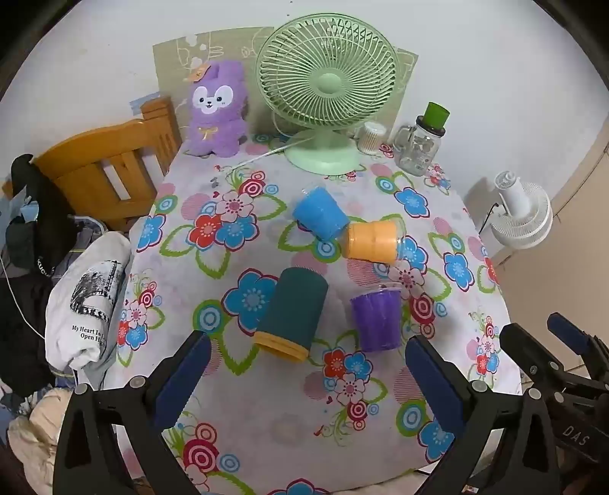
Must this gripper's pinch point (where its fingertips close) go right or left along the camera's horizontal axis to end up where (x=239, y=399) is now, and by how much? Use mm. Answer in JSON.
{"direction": "left", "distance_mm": 84}

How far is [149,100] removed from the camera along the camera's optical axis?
35.2 cm

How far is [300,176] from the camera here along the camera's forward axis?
45.4cm

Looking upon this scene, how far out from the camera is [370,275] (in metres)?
0.36

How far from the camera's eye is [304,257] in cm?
36.1

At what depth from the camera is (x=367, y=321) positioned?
0.27 m

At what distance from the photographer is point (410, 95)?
439mm

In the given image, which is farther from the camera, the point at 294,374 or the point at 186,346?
the point at 294,374

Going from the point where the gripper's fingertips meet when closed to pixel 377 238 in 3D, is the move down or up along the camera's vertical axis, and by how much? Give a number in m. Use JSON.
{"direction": "up", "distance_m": 0.073}

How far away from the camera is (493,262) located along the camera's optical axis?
44.83 inches

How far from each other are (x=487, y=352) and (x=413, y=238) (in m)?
0.26

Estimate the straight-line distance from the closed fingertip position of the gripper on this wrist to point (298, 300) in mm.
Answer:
145

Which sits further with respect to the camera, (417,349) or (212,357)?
(212,357)

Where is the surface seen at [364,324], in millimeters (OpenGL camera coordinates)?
(70, -72, -274)

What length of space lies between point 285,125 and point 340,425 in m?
0.63

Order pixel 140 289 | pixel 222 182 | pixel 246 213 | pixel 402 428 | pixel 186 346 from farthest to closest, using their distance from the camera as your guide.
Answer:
pixel 222 182, pixel 246 213, pixel 140 289, pixel 402 428, pixel 186 346

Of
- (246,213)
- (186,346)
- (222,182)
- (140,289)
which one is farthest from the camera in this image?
(222,182)

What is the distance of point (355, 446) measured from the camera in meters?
0.23

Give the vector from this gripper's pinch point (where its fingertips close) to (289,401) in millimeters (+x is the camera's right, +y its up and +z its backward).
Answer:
(-22, -137, -128)

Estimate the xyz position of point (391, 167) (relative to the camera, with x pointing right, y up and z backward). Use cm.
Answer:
(20.7, 23.8, -51.0)

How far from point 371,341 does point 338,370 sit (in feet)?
0.21

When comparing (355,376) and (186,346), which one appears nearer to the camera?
(186,346)

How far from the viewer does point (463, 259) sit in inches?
15.71

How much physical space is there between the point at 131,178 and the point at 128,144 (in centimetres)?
13.2

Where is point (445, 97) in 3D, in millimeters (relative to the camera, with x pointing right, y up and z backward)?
(373, 452, -426)

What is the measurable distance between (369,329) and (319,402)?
0.375 ft

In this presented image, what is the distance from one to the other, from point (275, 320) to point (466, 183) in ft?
2.89
